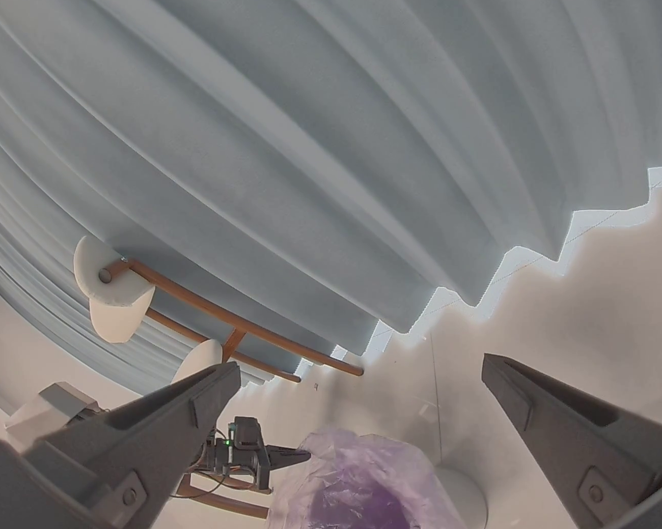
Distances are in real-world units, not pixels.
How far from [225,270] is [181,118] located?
0.331m

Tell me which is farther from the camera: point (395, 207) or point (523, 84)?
point (395, 207)

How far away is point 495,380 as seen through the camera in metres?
0.082

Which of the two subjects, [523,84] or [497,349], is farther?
[497,349]

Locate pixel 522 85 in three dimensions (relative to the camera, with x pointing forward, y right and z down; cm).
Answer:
(24.7, 25.4, -23.9)

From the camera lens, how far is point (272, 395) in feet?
3.432

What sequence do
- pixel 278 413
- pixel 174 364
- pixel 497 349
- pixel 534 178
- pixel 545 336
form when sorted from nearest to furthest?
1. pixel 534 178
2. pixel 545 336
3. pixel 497 349
4. pixel 278 413
5. pixel 174 364

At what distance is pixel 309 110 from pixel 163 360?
145.7 centimetres

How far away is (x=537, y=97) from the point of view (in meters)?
0.252

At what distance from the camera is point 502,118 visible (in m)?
0.289

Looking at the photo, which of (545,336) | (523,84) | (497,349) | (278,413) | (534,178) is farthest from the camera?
(278,413)

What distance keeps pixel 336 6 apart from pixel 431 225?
374mm

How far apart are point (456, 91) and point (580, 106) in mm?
200

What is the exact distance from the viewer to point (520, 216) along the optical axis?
0.415 metres

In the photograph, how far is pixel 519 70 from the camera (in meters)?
0.233

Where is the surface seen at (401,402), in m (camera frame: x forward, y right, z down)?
(0.575, 0.159, 0.330)

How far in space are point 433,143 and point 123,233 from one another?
762 mm

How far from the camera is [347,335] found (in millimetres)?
748

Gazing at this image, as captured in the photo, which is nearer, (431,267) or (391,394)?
(431,267)

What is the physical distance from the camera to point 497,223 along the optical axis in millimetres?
469

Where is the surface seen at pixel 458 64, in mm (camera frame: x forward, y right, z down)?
(251, 157, -252)

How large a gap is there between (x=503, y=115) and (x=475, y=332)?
44.9 centimetres

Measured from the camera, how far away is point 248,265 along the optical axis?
0.607 meters
